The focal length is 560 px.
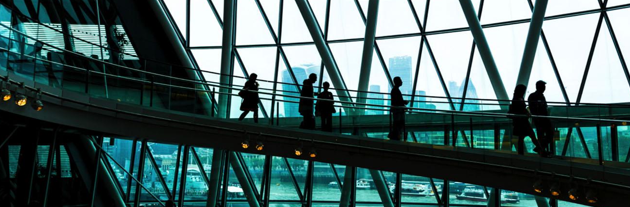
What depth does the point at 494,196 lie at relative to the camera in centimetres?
2251

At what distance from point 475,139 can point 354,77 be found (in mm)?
13771

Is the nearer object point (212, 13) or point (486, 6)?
point (486, 6)

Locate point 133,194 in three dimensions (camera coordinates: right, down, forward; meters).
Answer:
(-8.75, 4.35, 26.71)

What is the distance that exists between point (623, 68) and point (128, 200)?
2279 centimetres

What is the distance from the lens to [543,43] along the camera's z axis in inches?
999

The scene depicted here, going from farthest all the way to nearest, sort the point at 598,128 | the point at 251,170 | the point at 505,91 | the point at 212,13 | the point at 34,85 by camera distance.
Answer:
the point at 212,13, the point at 251,170, the point at 505,91, the point at 34,85, the point at 598,128

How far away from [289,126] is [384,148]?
3.14m

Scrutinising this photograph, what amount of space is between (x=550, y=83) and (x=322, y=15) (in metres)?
11.9

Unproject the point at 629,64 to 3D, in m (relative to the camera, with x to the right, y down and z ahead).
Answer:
(13.03, -1.60, 23.16)

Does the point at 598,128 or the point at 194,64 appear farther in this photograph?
the point at 194,64

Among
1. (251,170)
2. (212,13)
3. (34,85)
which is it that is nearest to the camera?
(34,85)

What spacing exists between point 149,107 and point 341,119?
623 cm

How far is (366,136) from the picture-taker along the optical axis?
56.4 ft

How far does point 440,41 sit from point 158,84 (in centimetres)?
1473

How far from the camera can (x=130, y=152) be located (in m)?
27.7

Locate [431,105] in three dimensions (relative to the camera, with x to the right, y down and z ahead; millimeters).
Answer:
(4961, 83, 23841)

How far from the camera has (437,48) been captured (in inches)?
1078

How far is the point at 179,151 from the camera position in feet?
93.0

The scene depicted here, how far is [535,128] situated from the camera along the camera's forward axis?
1432cm

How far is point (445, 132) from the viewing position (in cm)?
1608

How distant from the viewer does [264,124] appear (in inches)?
700

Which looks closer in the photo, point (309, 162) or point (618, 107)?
point (618, 107)
